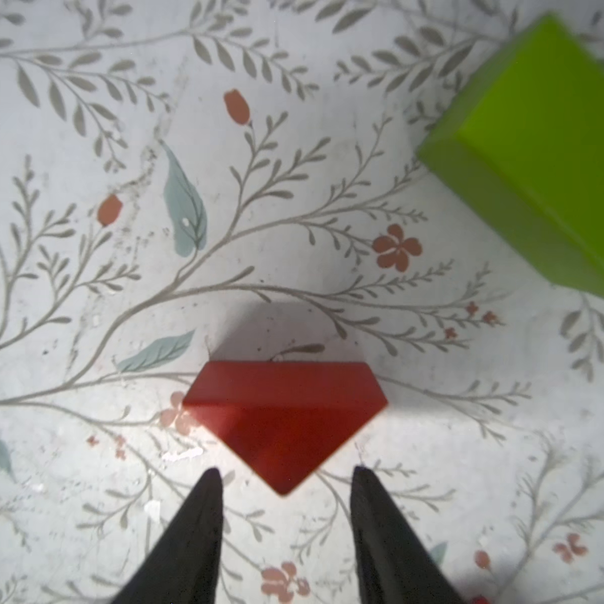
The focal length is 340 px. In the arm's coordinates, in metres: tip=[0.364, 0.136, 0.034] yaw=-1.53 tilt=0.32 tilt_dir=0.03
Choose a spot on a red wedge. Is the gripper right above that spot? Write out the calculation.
Red wedge: at (284, 424)
Going straight down, the gripper lands at: (293, 489)
Error right in the image ≈ -0.002 m
Error up in the image ≈ 0.020 m
Image right, in the arm's axes = (cos(yaw), sin(yaw)) = (cos(-1.53), sin(-1.53)) = (0.041, -0.999)
Image up, in the arm's axes = (-sin(yaw), cos(yaw)) = (0.999, 0.041)
Move = error right · image right + error up · image up = -0.002 · (0.041, -0.999) + 0.020 · (0.999, 0.041) = (0.020, 0.003) m
New position = tip + move = (0.364, 0.136) + (0.020, 0.003) = (0.384, 0.139) m
Length of the move = √(0.020² + 0.003²) = 0.02022 m
Lined up (within 0.02 m)? 0.02022 ≥ 0.02, so no
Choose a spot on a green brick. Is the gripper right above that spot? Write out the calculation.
Green brick: at (572, 156)
Going straight down, the gripper lands at: (293, 489)
Error right in the image ≈ 0.065 m
Error up in the image ≈ 0.083 m
Image right, in the arm's axes = (cos(yaw), sin(yaw)) = (cos(-1.53), sin(-1.53)) = (0.041, -0.999)
Image up, in the arm's axes = (-sin(yaw), cos(yaw)) = (0.999, 0.041)
Move = error right · image right + error up · image up = 0.065 · (0.041, -0.999) + 0.083 · (0.999, 0.041) = (0.086, -0.062) m
New position = tip + move = (0.364, 0.136) + (0.086, -0.062) = (0.450, 0.074) m
Length of the move = √(0.086² + (-0.062)²) = 0.106 m
Lined up (within 0.02 m)? 0.106 ≥ 0.02, so no
